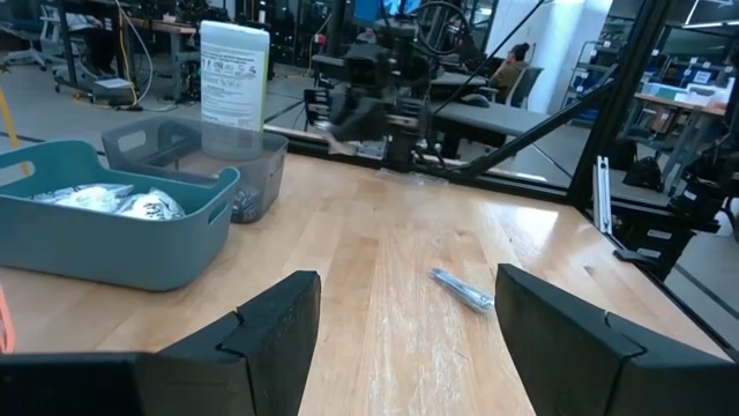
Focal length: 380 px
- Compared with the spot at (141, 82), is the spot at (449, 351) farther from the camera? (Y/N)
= N
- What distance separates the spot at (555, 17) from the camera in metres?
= 3.89
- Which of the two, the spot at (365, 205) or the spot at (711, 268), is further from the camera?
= spot at (711, 268)
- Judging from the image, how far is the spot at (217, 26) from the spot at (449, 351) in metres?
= 0.56
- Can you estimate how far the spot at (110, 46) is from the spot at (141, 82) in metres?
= 0.40
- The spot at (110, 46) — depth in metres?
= 3.65
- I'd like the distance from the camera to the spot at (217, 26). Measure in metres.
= 0.57
